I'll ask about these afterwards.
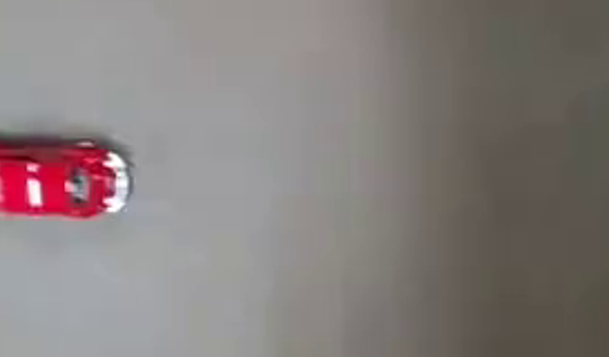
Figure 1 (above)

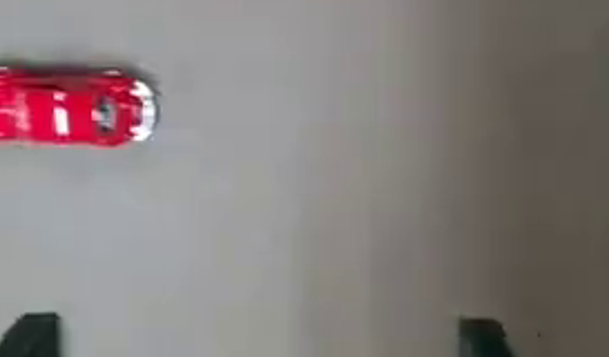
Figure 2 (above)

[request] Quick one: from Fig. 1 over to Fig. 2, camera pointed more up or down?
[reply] down
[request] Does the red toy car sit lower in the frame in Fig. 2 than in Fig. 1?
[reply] no
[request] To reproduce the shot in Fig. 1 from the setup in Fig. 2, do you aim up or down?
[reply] up
